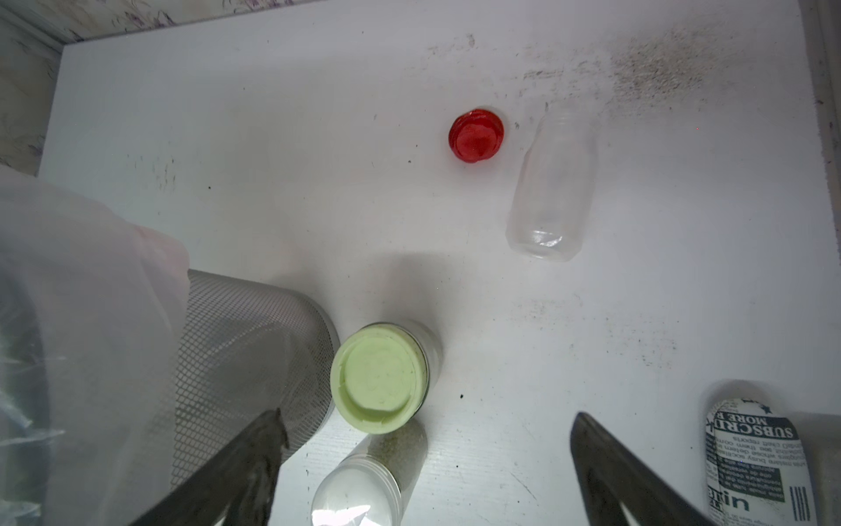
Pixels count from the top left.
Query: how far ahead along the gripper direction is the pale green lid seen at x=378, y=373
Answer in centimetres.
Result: About 12.1 cm.
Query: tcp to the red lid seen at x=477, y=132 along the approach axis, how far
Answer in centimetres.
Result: 33.3 cm ahead.
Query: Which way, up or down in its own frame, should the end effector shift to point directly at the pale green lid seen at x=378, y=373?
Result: Shift down.
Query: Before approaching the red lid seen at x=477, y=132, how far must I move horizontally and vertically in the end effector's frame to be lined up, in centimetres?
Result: Go 6.4 cm right and 5.8 cm up.
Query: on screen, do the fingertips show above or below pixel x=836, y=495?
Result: In the photo, the fingertips are above pixel x=836, y=495.
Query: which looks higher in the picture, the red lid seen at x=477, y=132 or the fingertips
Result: In the picture, the red lid seen at x=477, y=132 appears higher than the fingertips.
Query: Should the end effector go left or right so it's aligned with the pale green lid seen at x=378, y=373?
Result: Left, as far as I can tell.
